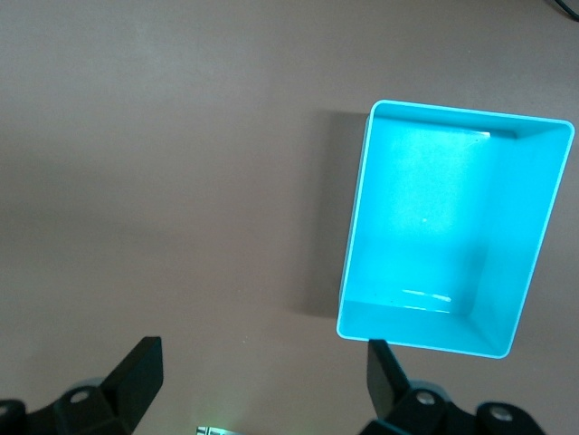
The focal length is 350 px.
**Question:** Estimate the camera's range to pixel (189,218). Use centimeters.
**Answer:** Pixel (189,218) sits about 57.1 centimeters away.

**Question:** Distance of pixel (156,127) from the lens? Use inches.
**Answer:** The camera is 21.3 inches from pixel (156,127).

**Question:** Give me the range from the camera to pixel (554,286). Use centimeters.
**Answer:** Roughly 55.5 centimeters.

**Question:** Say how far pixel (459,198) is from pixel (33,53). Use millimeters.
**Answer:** approx 684 millimeters

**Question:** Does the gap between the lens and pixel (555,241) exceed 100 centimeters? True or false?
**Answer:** False.

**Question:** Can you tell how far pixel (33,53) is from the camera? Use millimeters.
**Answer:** 527 millimeters, roughly.

